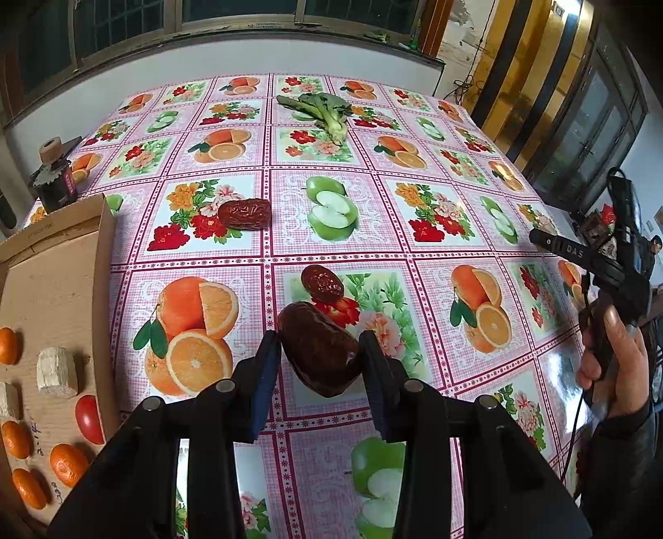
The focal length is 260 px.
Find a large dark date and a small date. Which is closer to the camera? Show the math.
Large dark date: pixel (317, 350), depth ≈ 10.1 cm
Small date: pixel (322, 283), depth ≈ 17.8 cm
Depths: 10.1 < 17.8
Answer: large dark date
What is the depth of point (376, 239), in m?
0.226
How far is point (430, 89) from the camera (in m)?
1.068
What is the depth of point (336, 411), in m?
0.144
